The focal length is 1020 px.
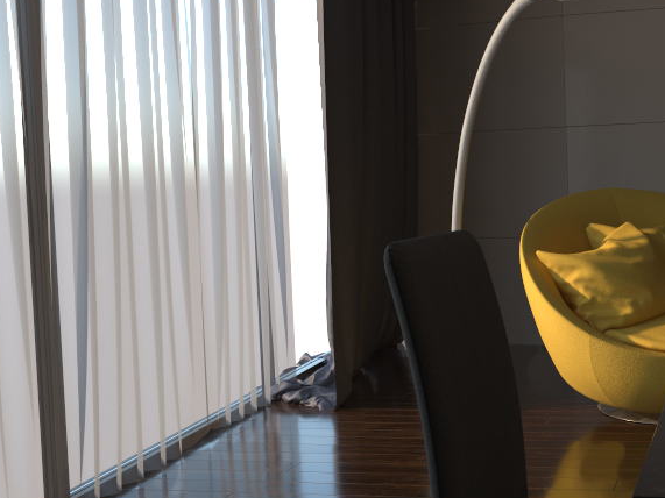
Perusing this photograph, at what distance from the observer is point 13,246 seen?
323cm

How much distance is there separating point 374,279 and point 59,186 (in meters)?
2.57

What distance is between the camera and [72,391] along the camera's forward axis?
3546 mm

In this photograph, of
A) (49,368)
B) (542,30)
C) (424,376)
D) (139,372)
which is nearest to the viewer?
(424,376)

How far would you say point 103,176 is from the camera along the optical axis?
12.3 ft

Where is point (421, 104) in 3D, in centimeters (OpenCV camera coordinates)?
(58, -96, 682)

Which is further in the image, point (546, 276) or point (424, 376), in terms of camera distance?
point (546, 276)

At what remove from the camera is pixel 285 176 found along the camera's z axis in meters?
5.50

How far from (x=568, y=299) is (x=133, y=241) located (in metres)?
1.78

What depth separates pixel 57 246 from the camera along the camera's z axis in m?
3.54

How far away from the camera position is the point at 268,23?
17.2 ft

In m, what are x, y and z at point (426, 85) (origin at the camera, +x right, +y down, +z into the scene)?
(0.62, -1.08, 6.78)

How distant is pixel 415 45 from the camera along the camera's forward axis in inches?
260

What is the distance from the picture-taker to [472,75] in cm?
661

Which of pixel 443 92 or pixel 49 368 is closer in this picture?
pixel 49 368

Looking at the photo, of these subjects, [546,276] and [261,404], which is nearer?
[546,276]

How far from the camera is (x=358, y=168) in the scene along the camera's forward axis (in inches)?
218

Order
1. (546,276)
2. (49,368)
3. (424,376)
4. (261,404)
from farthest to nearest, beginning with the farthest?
(261,404) > (546,276) > (49,368) > (424,376)

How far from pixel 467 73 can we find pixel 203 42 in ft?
8.17

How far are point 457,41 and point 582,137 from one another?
107 centimetres

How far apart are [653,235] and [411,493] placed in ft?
6.14

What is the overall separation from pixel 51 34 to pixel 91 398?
3.94 ft

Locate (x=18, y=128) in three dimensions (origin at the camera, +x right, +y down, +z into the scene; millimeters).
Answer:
(-916, -361, 3303)
